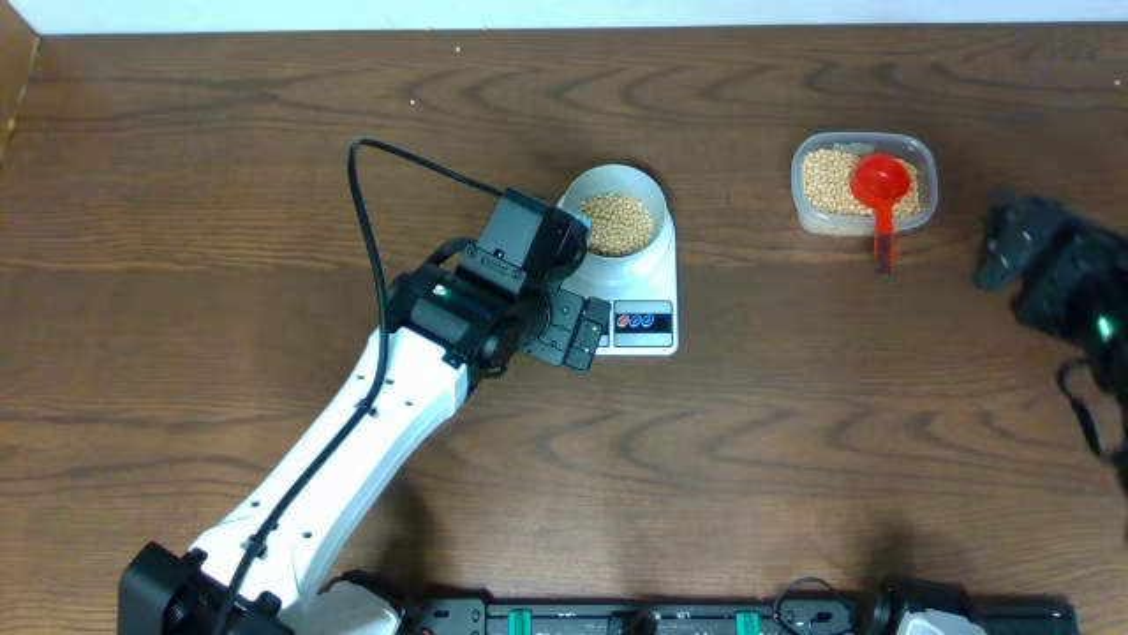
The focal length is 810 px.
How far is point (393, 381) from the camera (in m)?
0.483
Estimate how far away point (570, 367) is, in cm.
70.8
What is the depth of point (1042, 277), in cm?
48.9
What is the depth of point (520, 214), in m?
0.563
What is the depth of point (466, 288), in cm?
53.0
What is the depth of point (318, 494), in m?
0.439
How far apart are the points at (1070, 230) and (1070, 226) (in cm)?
0.3
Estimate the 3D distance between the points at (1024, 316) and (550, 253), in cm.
31.4
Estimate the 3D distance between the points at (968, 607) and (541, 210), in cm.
49.3
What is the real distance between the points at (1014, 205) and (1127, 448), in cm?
19.5
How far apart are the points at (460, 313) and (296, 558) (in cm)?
17.6
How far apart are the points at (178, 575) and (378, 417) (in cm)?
12.9
